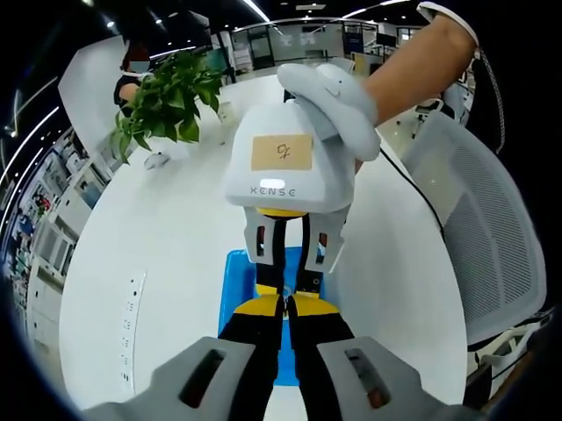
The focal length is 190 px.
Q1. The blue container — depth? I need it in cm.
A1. 23.7 centimeters

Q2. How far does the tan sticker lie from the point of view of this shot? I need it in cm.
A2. 7.3 centimeters

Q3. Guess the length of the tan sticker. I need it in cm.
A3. 2.5 centimeters

